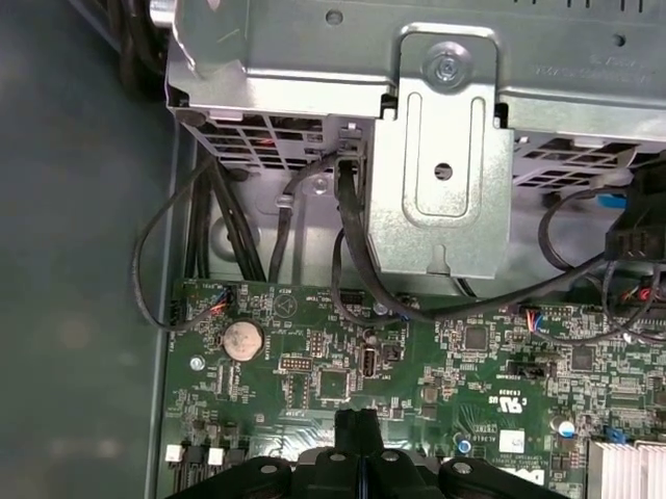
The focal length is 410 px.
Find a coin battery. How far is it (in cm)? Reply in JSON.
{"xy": [242, 338], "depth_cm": 21.2}
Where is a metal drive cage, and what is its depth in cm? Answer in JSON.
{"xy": [441, 155], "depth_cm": 14.1}
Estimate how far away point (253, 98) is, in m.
0.143
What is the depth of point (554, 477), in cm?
21.8
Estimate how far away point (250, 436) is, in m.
0.217
